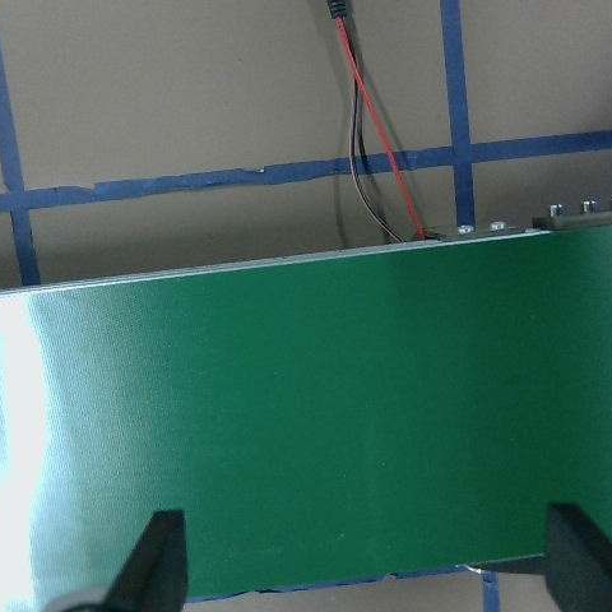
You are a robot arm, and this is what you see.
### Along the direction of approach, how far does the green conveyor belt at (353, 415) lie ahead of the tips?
In the pointing direction, the distance still to close between the jaws and the green conveyor belt at (353, 415) is 4.0 in.

